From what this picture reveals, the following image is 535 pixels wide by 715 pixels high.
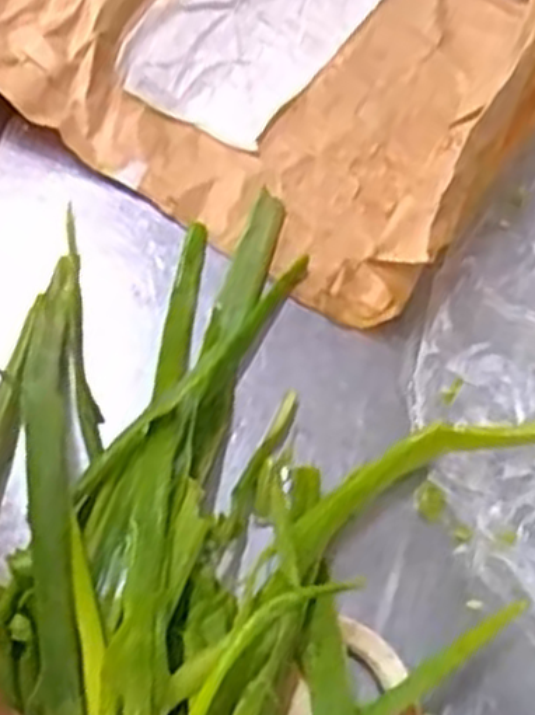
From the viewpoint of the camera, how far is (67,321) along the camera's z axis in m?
0.508

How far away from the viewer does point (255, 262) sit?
546 mm

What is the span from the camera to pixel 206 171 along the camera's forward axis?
57.2cm

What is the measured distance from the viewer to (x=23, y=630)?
0.429m

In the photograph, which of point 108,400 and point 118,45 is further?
point 118,45

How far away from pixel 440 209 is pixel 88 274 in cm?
18.0

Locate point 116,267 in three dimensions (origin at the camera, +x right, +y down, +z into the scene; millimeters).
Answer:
(-79, -47, 535)

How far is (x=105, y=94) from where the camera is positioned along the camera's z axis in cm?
56.7

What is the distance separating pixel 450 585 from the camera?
1.629 ft

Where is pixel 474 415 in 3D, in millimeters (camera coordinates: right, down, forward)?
(101, 29, 519)

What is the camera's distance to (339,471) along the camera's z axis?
20.36 inches

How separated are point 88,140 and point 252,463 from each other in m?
0.205

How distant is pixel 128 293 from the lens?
53.1 cm

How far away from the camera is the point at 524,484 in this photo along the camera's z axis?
0.501m

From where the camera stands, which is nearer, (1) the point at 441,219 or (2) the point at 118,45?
(1) the point at 441,219

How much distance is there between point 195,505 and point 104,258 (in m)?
0.157

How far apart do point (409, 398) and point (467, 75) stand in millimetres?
214

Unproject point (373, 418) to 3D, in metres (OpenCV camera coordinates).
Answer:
(0.052, 0.031, 0.525)

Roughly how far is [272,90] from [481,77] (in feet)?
0.404

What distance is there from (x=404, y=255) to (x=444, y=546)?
0.465ft
